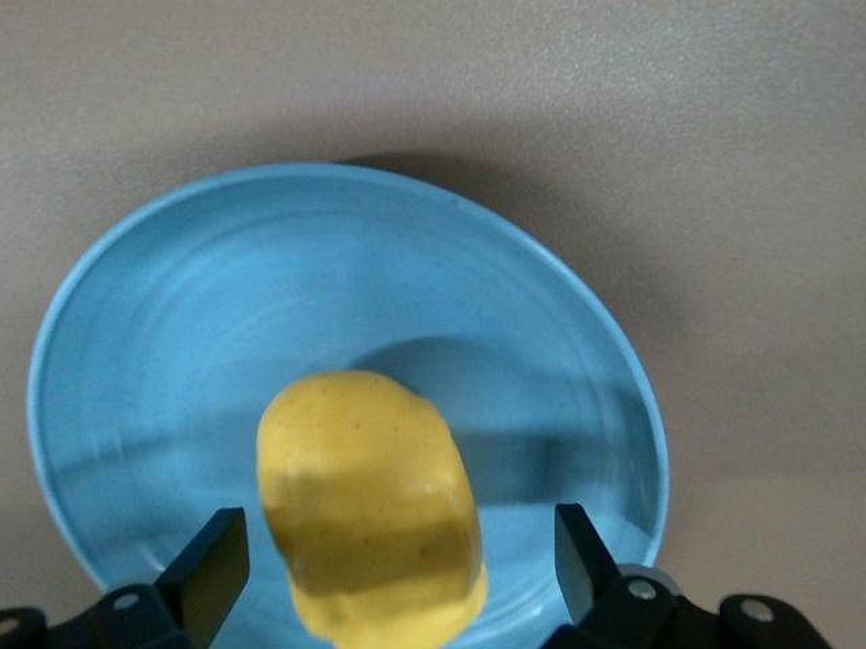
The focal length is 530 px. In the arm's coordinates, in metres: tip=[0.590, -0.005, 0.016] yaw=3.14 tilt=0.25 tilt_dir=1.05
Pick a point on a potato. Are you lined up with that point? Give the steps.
Potato: pixel (368, 503)
Where the gripper would land: (401, 517)
Gap right in the image ~ -0.003 m
Gap up in the image ~ 0.025 m
Image right, in the arm's axes = (cos(yaw), sin(yaw)) = (cos(3.14), sin(3.14)) = (-1.000, 0.002)
Image up, in the arm's axes = (-sin(yaw), cos(yaw)) = (-0.002, -1.000)
Move = gap right * image right + gap up * image up = -0.003 * (-1.000, 0.002) + 0.025 * (-0.002, -1.000) = (0.003, -0.025) m
New position = tip + move = (0.590, -0.005) + (0.003, -0.025) = (0.593, -0.030) m
Distance to move = sqrt(0.003**2 + (-0.025)**2) = 0.025 m
Lined up (within 0.02 m)? 0.025 >= 0.02, so no
